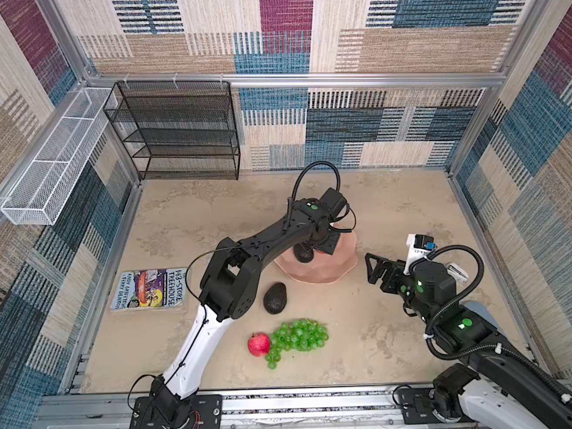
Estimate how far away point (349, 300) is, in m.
0.93
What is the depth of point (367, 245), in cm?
102.8
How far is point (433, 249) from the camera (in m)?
0.68
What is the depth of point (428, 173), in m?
1.24
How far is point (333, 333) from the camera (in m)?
0.86
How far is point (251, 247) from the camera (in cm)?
60.8
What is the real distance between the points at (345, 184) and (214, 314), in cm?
73.7
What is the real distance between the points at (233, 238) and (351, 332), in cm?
44.5
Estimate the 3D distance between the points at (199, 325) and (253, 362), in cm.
26.7
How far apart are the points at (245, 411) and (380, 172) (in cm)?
88.8
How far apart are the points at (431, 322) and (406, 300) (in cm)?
9.8
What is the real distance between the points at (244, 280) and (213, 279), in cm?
7.2
